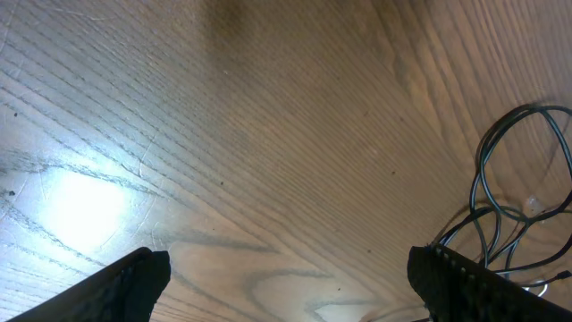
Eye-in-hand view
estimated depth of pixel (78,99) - 6.6 inches
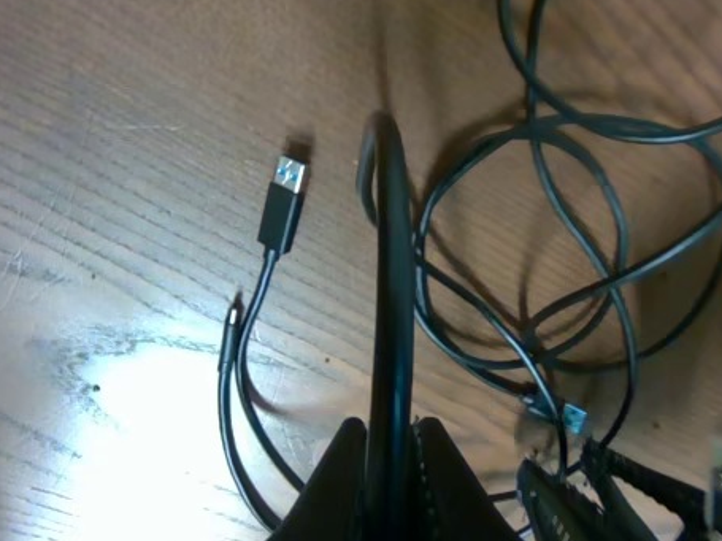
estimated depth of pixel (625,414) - 11.4 inches
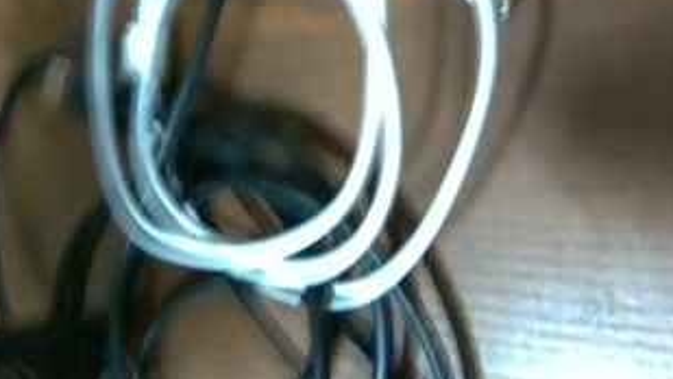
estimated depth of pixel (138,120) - 7.5 inches
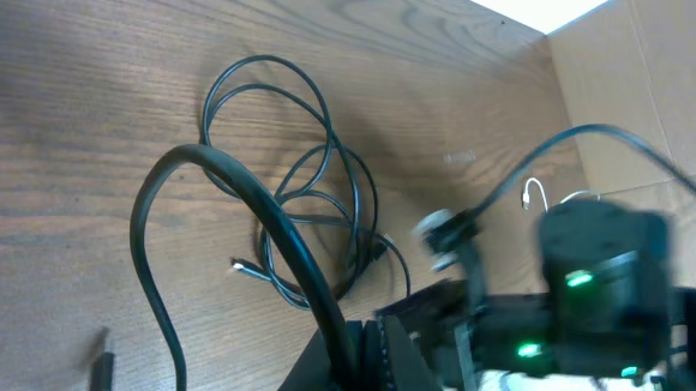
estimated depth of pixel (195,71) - 14.2 inches
